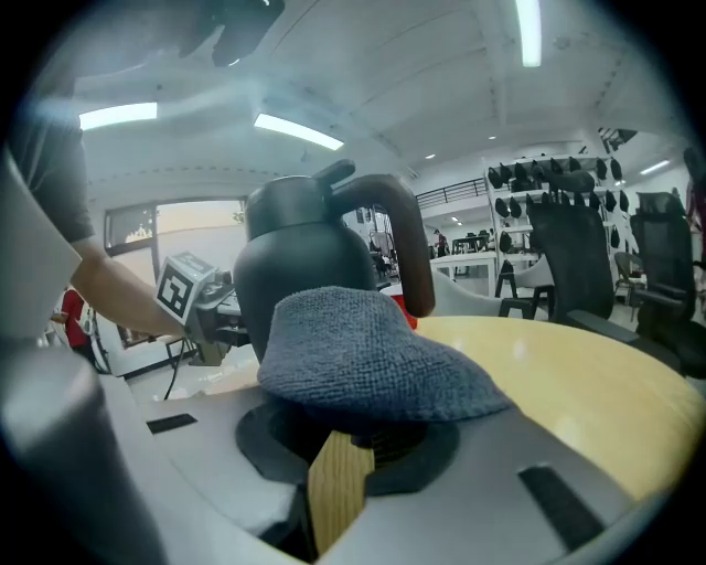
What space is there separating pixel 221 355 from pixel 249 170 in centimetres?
369.9

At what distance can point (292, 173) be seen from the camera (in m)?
3.012

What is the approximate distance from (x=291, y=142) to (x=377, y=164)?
1807 millimetres

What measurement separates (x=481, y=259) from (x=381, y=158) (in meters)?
2.867

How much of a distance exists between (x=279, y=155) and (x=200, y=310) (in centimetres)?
336.5

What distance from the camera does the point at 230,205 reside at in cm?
270.3

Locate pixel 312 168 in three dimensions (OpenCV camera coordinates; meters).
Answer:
(-0.840, -2.486, 2.984)

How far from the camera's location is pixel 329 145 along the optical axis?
6.228ft

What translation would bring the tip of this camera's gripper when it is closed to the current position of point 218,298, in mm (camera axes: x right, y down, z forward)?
(-171, -40, 81)

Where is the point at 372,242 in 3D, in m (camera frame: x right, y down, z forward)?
(0.609, -1.489, 5.272)

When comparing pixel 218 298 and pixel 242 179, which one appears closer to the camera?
pixel 218 298

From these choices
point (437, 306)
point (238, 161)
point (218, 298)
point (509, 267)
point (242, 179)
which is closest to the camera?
point (218, 298)

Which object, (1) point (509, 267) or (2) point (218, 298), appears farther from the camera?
(1) point (509, 267)

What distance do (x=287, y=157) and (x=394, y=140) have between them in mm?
1934

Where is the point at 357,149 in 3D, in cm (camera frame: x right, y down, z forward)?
(8.1, -246.8, 247.8)

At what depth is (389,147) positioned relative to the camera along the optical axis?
2.436m

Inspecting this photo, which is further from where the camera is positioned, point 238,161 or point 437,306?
point 238,161

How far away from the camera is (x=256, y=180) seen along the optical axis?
2.709m

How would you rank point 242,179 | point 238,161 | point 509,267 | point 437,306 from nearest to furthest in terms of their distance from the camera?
point 437,306
point 509,267
point 238,161
point 242,179

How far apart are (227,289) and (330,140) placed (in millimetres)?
2552

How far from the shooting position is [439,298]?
674 millimetres

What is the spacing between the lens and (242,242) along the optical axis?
9.734ft

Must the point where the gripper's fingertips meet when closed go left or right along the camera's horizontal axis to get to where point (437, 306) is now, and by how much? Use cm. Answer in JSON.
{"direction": "right", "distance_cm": 36.7}

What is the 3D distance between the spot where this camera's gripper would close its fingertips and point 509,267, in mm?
2500

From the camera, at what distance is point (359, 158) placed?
9.088 feet

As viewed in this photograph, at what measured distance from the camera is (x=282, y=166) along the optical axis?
2.663m
